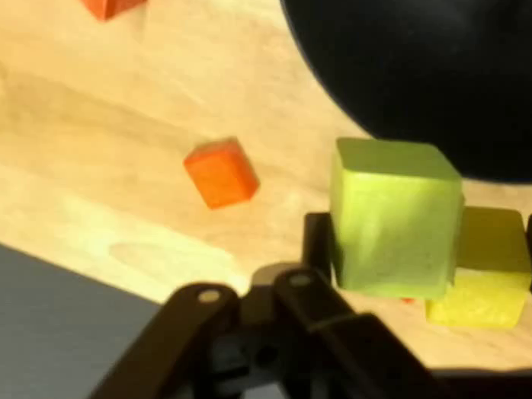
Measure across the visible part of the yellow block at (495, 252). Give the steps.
Actual span: about 3.9 cm
Edges: (466, 326), (513, 210)
Span in pixels = sqrt((513 - 466)^2 + (326 - 210)^2) = 125 px
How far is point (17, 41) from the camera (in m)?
0.300
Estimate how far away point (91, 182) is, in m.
0.345
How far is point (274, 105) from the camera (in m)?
0.290
